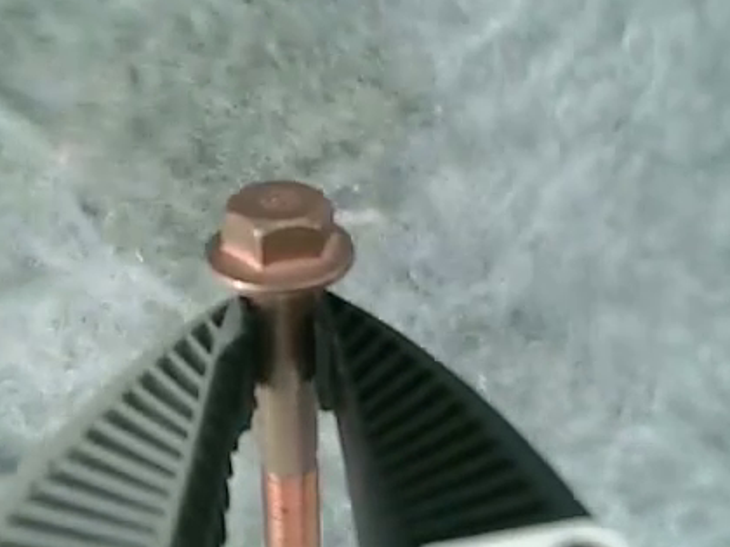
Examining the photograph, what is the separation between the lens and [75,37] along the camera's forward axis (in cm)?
14.9

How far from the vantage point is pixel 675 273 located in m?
0.150

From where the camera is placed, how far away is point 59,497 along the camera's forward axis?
0.283 feet

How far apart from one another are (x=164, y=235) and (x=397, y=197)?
0.047 metres

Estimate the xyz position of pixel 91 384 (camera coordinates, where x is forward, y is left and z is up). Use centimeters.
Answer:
(16.0, 5.6, -2.3)

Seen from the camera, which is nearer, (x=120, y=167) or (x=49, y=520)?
(x=49, y=520)

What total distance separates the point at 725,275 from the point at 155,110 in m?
0.113

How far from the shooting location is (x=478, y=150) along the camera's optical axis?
5.84 inches

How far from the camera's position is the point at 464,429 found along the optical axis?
9.8 cm

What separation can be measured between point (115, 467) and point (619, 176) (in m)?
0.104

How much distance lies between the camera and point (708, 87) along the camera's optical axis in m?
0.145

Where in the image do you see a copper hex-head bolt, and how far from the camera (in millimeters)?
(284, 250), 110 millimeters

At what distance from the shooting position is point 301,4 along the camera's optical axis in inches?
5.72

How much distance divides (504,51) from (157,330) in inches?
3.44

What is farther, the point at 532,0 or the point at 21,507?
the point at 532,0

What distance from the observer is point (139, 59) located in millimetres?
149

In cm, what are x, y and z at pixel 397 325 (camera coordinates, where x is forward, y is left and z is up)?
(15.5, -0.6, -1.0)

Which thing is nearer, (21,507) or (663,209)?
(21,507)
